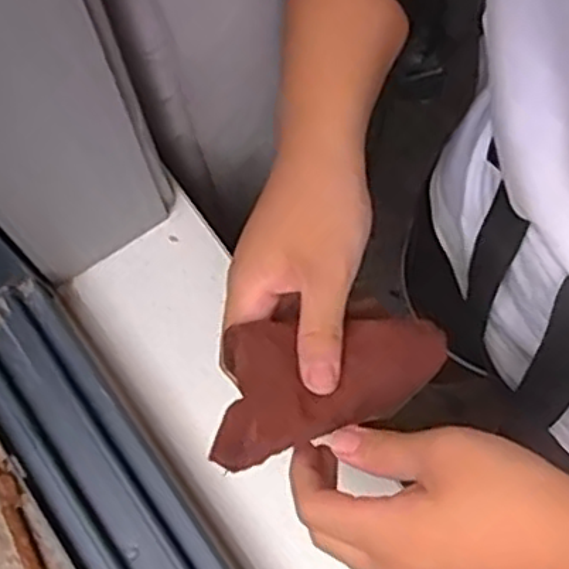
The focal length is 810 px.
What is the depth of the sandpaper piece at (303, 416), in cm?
40.2
